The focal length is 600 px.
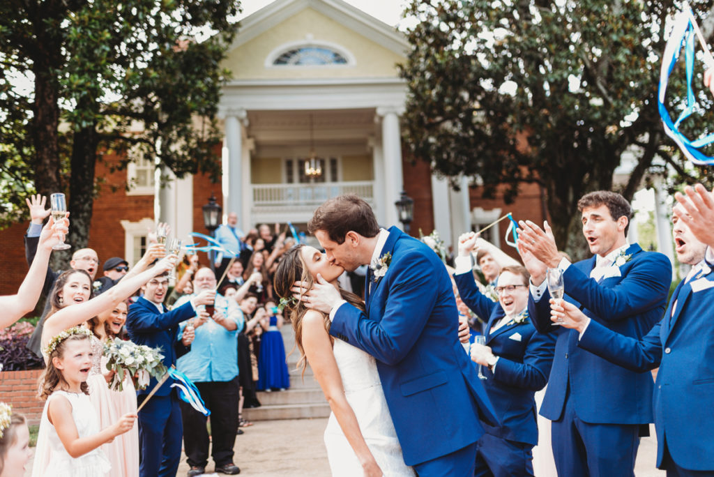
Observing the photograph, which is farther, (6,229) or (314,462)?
(6,229)

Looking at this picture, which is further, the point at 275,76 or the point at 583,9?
the point at 275,76

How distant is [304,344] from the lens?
9.84ft

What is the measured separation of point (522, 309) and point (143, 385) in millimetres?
3164

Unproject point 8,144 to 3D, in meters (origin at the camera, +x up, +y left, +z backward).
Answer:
(2.33, 8.59, -14.88)

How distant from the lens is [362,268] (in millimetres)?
14164

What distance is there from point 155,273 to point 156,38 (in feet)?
39.9

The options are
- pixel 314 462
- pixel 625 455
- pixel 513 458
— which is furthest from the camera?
pixel 314 462

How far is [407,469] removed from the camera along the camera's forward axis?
9.41 feet

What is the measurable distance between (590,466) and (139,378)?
3.47 m

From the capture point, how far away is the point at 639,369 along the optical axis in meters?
3.45

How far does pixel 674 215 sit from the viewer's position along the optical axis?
3.26 metres

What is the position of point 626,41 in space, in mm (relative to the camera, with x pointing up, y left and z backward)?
(4621, -6322, -14148)

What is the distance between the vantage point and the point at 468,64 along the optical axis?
53.7 feet

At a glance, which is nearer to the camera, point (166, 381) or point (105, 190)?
point (166, 381)

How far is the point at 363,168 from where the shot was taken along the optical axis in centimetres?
2523

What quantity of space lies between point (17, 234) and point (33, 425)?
16119 millimetres

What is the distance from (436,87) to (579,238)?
5.80m

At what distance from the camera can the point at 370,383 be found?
297cm

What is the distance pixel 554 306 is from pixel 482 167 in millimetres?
15233

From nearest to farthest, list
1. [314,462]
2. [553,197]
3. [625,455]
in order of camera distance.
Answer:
[625,455] < [314,462] < [553,197]

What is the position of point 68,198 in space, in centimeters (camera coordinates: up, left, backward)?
(106, 762, -1595)

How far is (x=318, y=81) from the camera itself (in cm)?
2077
